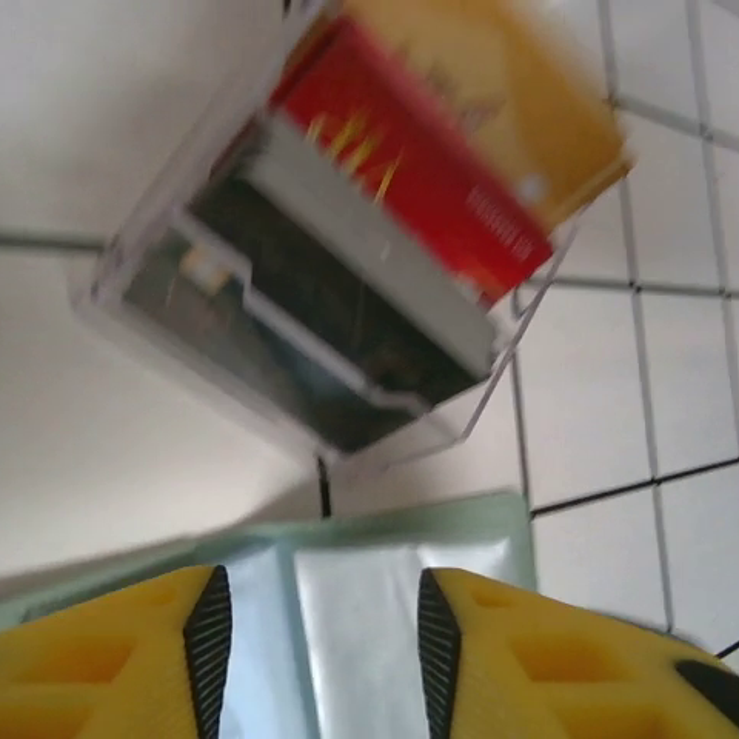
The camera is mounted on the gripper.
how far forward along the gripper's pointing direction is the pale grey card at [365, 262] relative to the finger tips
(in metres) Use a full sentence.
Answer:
The gripper's remaining advance to be level with the pale grey card at [365, 262] is 0.072m.
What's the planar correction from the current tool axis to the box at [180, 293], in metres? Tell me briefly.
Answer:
Move 0.036m to the left and 0.022m up.
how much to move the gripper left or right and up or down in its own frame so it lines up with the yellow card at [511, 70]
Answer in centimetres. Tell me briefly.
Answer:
Go 5.0cm to the right and 7.3cm up.
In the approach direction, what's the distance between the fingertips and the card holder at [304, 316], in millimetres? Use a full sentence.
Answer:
The approach-axis offset between the TCP and the card holder at [304, 316] is 74mm.
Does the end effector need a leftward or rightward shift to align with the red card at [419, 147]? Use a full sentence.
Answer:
To grasp the red card at [419, 147], the jaws have to slide right.
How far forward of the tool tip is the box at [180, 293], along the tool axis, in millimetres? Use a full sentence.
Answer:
In the gripper's forward direction, the gap from the tips to the box at [180, 293] measures 78mm.
